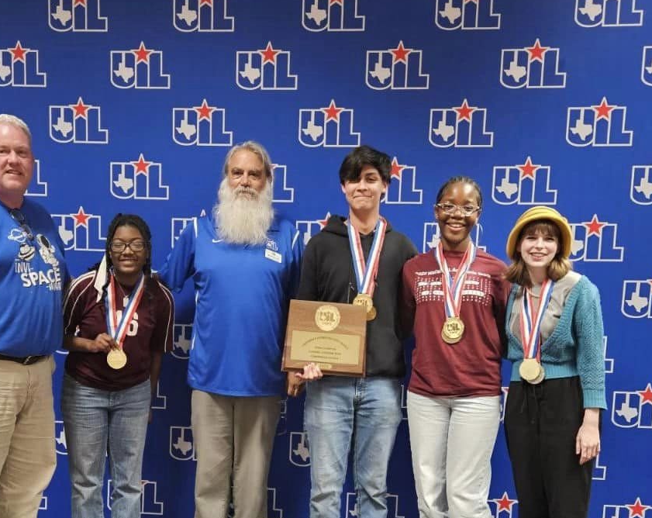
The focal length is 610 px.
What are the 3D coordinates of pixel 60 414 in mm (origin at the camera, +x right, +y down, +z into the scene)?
(-1470, 858, 3276)

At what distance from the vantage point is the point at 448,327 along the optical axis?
261cm

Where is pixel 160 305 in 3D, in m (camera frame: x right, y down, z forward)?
(-0.79, 0.23, 2.89)

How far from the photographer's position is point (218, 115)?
126 inches

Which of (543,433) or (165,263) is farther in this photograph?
(165,263)

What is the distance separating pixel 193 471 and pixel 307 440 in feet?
2.17

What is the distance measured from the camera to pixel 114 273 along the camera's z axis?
2815 mm

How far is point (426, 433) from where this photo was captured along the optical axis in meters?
2.64

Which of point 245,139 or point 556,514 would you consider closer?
point 556,514

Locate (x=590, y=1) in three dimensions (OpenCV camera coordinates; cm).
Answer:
(127, -124, 313)

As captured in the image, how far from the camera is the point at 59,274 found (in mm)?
2694

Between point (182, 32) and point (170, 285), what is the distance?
4.31 ft

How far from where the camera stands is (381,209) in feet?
10.4

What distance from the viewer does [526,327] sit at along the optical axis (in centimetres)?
255

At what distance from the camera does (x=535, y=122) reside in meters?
3.15

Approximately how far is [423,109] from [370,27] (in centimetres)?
49

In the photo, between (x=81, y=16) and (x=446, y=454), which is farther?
(x=81, y=16)

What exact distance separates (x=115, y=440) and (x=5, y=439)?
474mm

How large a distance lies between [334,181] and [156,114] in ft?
3.25

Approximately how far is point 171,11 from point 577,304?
241 cm

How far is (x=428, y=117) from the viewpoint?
3.17m
